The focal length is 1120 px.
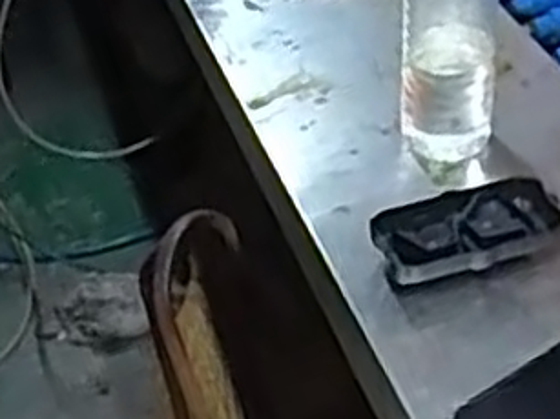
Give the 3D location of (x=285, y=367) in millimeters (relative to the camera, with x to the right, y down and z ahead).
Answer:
(4, 170, 1226)

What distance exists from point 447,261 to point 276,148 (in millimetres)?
183

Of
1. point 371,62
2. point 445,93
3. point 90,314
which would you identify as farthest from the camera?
point 90,314

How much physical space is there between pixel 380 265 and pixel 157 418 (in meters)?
0.881

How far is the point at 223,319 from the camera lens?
1205mm

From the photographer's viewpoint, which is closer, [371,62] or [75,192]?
[371,62]

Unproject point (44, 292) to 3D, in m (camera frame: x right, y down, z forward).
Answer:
(-0.368, 0.130, 1.724)

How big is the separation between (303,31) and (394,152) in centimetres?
17.1

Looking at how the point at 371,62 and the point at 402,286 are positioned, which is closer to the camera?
the point at 402,286

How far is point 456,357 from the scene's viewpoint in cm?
66.0

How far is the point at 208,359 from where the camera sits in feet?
4.721

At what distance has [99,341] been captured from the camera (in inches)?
65.83

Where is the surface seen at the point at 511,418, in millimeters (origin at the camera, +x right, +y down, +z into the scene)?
(121, 110, 613)

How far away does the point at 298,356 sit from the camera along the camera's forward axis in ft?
3.997

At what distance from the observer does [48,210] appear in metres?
1.935

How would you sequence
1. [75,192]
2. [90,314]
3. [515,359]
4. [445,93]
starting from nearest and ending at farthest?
[515,359], [445,93], [90,314], [75,192]

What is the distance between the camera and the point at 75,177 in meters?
1.871

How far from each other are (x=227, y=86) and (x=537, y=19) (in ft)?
0.910

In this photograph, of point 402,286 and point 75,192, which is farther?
point 75,192

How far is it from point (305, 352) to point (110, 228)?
28.33 inches

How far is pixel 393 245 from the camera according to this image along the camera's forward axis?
71.5 centimetres

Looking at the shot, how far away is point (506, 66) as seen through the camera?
0.865 meters

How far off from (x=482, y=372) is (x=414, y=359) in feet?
0.138
